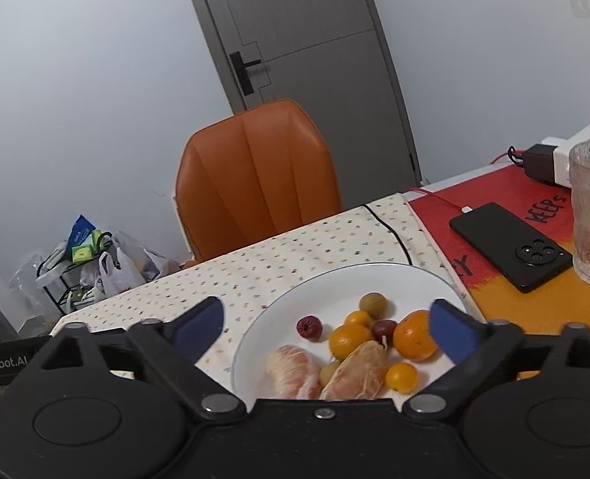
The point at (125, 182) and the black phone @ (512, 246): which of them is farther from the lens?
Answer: point at (125, 182)
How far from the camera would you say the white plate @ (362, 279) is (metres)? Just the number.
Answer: 0.360
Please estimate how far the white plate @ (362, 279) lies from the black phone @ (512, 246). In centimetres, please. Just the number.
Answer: 17.3
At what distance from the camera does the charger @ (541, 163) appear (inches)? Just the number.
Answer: 15.6
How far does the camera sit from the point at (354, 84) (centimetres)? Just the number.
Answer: 174.7
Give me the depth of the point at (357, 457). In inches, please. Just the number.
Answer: 1.8
